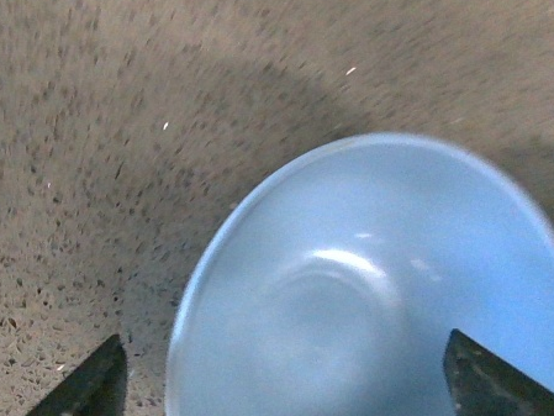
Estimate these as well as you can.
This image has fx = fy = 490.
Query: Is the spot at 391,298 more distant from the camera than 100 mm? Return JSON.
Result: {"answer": true}
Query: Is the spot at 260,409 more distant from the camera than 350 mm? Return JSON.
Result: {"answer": false}
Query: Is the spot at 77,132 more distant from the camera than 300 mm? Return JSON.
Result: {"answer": false}
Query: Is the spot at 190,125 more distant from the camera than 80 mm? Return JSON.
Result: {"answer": true}
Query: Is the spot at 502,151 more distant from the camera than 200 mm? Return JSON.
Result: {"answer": true}
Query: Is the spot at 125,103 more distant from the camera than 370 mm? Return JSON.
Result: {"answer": false}
